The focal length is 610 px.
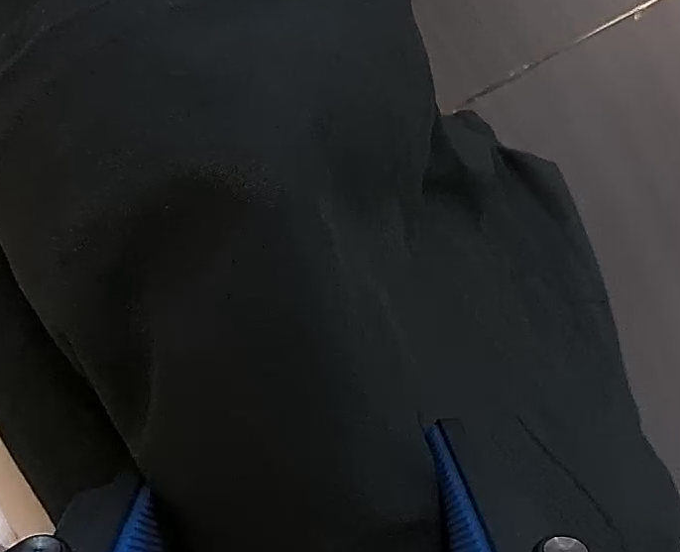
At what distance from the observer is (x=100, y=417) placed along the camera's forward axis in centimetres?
11.6

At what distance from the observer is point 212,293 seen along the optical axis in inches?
3.63

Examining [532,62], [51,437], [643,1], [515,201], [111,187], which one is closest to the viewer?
[111,187]

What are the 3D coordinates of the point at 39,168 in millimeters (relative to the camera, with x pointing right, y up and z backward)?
(-48, 17, -88)

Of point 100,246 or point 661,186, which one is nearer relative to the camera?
point 100,246

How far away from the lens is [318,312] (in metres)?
0.097

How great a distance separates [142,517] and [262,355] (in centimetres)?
3.5

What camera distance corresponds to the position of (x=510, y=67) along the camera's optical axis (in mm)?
1036

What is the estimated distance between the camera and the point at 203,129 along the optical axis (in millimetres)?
91

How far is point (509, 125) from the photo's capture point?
3.514 feet

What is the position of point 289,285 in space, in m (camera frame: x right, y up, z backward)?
(-0.008, -0.002, -0.095)

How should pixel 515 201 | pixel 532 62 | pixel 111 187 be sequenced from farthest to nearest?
1. pixel 532 62
2. pixel 515 201
3. pixel 111 187

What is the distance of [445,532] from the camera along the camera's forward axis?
100 mm

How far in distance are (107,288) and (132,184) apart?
0.056 feet

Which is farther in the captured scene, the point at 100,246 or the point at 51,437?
the point at 51,437

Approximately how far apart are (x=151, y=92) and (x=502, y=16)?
107.4 cm

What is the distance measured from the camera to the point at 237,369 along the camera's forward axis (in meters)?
0.093

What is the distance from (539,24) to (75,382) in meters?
1.071

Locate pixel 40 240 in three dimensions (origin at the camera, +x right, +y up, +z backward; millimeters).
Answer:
(-49, 6, -91)

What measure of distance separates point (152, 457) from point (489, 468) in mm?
58

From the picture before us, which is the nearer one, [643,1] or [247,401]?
[247,401]

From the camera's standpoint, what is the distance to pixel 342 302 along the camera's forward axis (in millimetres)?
102

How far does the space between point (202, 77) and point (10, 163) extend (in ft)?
0.114
